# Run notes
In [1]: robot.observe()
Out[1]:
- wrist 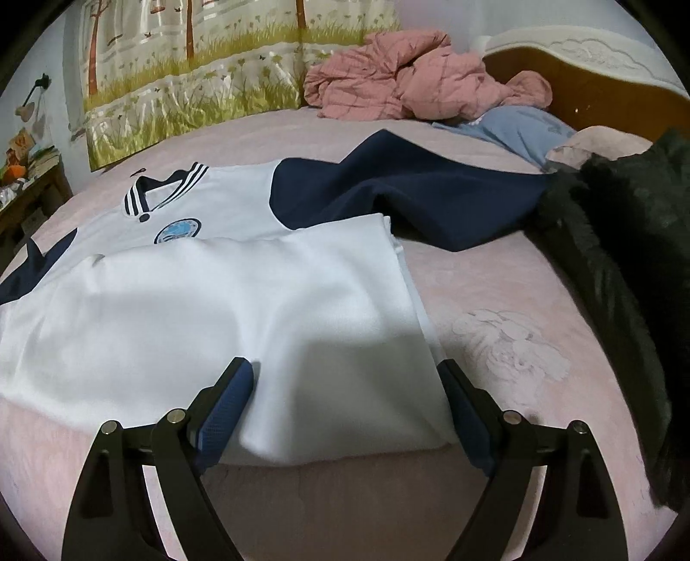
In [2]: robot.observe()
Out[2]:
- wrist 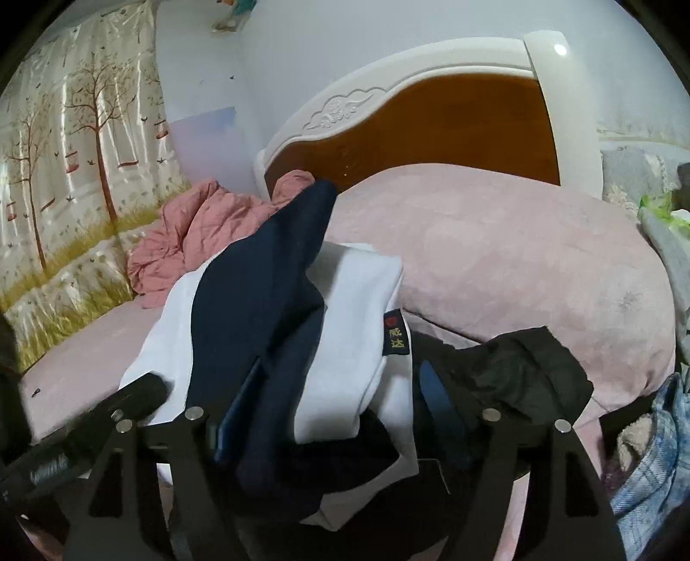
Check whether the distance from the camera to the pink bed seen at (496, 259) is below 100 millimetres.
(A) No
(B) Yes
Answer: (A) No
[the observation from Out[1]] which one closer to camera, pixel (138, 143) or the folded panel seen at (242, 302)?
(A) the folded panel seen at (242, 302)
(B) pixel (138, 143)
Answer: (A) the folded panel seen at (242, 302)
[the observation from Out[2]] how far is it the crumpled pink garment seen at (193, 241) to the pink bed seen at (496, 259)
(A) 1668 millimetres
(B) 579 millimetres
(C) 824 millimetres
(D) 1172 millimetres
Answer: (C) 824 millimetres
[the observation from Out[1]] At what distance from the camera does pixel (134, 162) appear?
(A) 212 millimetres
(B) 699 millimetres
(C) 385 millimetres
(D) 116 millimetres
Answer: (B) 699 millimetres
